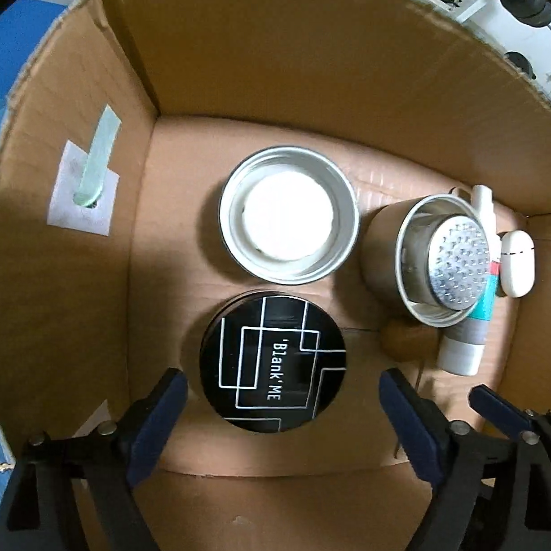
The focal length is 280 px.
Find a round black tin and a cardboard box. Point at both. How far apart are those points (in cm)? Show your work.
Round black tin: pixel (273, 362), depth: about 12.2 cm
Cardboard box: pixel (352, 102), depth: about 10.3 cm
Difference across the image: about 12.5 cm
Depth difference = 12.2 - 10.3 = 1.9 cm
Straight-line distance = sqrt(difference across the image^2 + depth difference^2) = sqrt(12.5^2 + 1.9^2) = 12.6 cm
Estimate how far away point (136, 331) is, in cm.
13.4
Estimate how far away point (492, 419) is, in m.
0.120
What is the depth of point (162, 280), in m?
0.133
